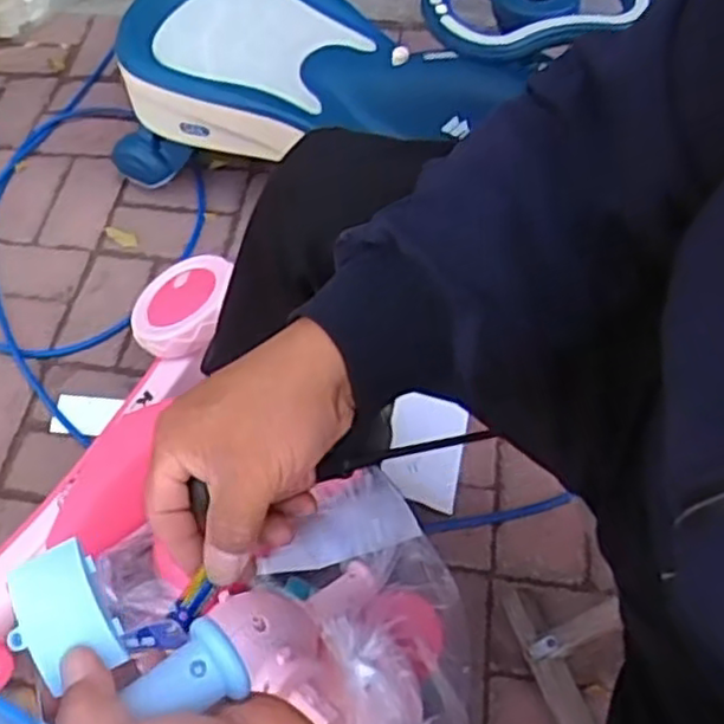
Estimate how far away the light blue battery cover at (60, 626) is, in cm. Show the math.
Edges: (53, 547), (114, 669)
True size ~ 6.2 cm
Size in pixels = sqrt((114 - 53)**2 + (669 - 547)**2) = 136 px
Focal length ~ 810 px
Distance from the camera = focal length * true size / size in pixels = 810 * 6.2 / 136 = 36.9 cm
